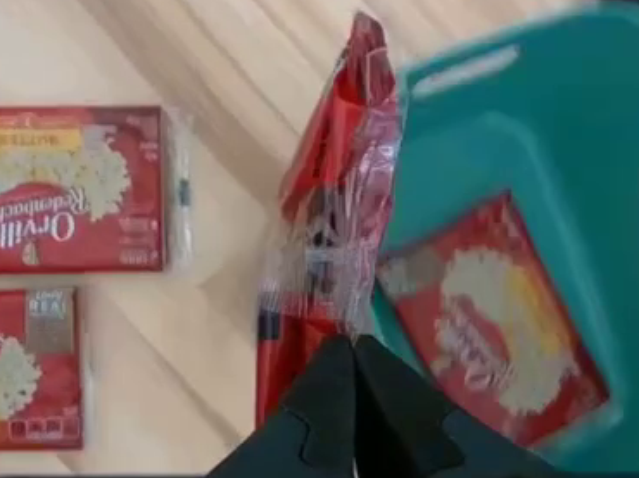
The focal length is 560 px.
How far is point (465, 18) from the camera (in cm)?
38.2
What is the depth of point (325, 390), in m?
0.08
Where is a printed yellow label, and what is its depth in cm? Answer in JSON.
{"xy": [0, 138], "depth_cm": 33.7}
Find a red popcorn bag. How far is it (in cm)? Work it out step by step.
Pixel: (38, 190)
Endpoints: (39, 107), (39, 271)
Apparent size = 271 - 107 = 164 px
True size ≈ 10.0 cm
Distance from the camera = focal length * true size / apparent size = 560 * 10.0 / 164 = 34.1 cm
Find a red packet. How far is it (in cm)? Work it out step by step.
Pixel: (491, 333)
Endpoints: (441, 232), (545, 436)
Apparent size = sqrt((545 - 441)^2 + (436 - 232)^2) = 229 px
True size ≈ 15.3 cm
Distance from the camera = focal length * true size / apparent size = 560 * 15.3 / 229 = 37.4 cm
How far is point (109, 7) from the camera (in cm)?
36.0
